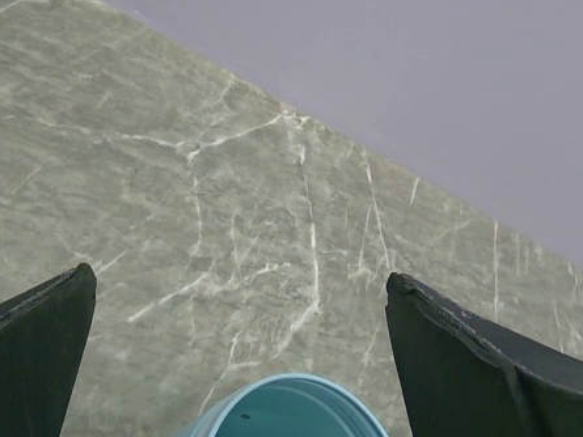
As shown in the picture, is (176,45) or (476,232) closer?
(176,45)

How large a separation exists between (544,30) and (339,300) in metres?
0.36

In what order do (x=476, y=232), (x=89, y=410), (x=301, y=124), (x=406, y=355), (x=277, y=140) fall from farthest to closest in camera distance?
(x=476, y=232) > (x=301, y=124) > (x=277, y=140) > (x=89, y=410) > (x=406, y=355)

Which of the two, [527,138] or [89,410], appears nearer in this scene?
[89,410]

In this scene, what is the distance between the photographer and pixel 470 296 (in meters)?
0.62

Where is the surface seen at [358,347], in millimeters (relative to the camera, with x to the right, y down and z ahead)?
(61, 118, 473)

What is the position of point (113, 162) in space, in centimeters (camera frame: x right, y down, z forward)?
(-15.2, -4.8, 43.0)

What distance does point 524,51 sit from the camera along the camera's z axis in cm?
57.3

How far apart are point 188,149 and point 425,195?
33.9cm

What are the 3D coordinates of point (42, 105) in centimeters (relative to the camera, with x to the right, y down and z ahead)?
(-21.1, -9.6, 42.0)

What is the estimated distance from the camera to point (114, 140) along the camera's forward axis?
1.453ft

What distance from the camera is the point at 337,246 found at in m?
0.53

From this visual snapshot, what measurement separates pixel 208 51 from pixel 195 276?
290mm

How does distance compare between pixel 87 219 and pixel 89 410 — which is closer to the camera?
pixel 89 410

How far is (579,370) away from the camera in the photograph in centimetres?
8.0

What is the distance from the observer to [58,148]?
1.329 feet

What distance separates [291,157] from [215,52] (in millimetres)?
150

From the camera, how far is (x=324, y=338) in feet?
1.50

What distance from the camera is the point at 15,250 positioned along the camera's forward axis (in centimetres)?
34.1

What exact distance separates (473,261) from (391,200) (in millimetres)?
136

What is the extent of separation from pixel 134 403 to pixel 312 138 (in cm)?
37.8

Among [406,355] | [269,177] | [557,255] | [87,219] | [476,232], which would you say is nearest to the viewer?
[406,355]

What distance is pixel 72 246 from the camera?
1.205ft
